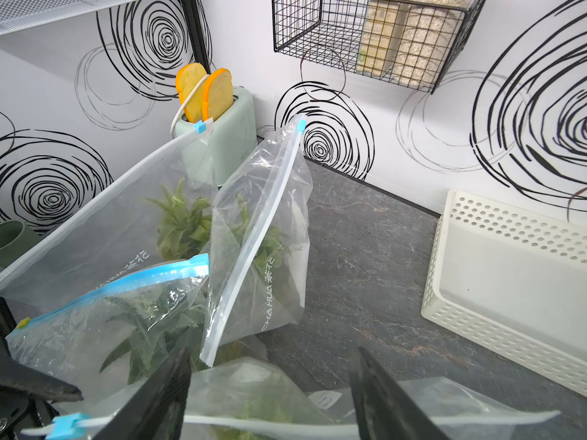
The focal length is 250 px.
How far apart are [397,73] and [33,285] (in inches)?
19.03

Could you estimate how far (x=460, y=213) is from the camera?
0.559m

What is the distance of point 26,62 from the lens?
1.461ft

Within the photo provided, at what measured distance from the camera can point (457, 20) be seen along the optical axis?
281 millimetres

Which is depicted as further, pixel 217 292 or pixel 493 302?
pixel 493 302

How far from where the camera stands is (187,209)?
0.325 metres

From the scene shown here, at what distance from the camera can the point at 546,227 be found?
505 millimetres

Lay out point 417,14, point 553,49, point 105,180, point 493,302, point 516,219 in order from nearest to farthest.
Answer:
point 417,14 < point 553,49 < point 493,302 < point 516,219 < point 105,180

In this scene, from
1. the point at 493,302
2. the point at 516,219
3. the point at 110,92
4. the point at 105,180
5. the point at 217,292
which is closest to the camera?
the point at 217,292

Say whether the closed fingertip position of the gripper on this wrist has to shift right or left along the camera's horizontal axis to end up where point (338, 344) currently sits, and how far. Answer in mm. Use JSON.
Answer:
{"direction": "right", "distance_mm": 81}

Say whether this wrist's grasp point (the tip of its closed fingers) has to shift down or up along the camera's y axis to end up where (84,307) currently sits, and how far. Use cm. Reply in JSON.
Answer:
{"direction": "down", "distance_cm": 2.2}

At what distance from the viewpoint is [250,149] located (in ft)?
2.262

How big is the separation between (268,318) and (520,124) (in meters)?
0.521

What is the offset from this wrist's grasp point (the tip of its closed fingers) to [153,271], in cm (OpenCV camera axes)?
(-10.4, -1.1, 9.2)

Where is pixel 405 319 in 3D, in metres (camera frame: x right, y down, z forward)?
(0.192, 0.162, 0.451)

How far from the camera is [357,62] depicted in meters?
0.363

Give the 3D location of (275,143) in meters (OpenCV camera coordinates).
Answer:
(-0.024, -0.087, 0.298)

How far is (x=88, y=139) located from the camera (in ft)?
1.936

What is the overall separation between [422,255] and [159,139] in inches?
31.26

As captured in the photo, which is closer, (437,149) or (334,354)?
(334,354)

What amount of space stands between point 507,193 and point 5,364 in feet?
2.366

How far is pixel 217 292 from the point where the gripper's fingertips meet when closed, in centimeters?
11.9

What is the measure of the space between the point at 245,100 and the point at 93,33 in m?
0.368

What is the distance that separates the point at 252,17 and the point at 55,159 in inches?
23.06

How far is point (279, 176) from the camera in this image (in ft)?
0.886

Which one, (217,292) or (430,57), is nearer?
(217,292)

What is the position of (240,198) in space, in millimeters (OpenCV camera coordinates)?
(-58, -21, 260)
